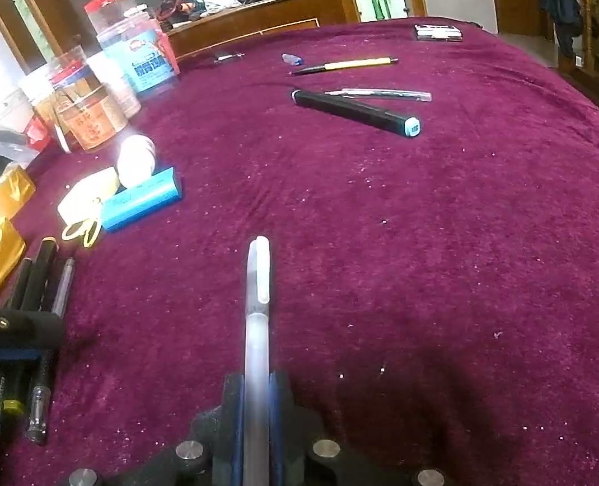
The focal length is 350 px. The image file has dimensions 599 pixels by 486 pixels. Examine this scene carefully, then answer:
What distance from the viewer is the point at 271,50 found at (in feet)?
1.88

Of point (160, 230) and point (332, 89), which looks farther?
point (332, 89)

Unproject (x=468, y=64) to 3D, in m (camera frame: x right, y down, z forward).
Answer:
(0.217, -0.229, 0.353)

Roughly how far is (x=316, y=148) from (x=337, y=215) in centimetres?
8.4

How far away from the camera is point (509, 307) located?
12.5cm

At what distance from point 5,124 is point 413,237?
6.446ft

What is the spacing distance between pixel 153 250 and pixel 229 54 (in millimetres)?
569

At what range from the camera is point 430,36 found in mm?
451

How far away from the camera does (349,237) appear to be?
0.574 feet

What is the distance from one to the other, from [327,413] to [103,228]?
0.23 meters

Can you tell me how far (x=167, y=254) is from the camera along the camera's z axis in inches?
7.83

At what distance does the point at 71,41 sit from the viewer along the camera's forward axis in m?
1.16

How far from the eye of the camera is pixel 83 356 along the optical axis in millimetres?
153

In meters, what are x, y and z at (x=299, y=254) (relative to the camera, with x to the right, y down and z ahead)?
(0.000, 0.006, 0.174)

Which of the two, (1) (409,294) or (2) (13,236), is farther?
(2) (13,236)

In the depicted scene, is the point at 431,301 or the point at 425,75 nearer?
the point at 431,301

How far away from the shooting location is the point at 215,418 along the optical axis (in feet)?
0.26

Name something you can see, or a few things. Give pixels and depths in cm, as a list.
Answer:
- silver pen [257, 365]: 12.1 cm
